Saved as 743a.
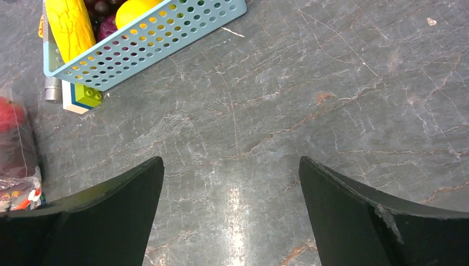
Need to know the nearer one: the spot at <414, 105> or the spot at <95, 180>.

spot at <414, 105>

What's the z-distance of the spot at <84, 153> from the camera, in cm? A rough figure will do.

38

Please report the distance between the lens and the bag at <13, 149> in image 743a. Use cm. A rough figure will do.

38

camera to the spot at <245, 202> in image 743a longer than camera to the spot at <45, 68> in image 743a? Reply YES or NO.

NO.

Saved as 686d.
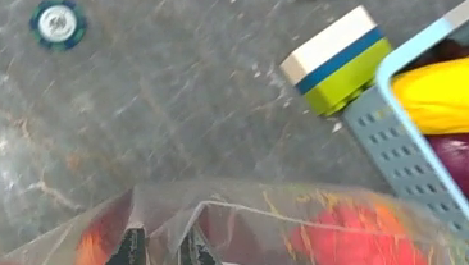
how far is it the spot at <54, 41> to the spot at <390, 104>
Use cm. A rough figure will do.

24

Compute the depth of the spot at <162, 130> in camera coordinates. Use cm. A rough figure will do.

40

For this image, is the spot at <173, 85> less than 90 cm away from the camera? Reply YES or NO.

YES.

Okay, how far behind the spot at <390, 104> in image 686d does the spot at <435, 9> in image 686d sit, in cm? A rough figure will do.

12

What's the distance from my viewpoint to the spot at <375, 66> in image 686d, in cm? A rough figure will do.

42

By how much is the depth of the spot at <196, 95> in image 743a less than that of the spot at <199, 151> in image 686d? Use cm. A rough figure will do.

8

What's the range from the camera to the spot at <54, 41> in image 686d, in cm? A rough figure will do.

40

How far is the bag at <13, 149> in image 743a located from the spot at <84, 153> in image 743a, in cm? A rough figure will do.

11

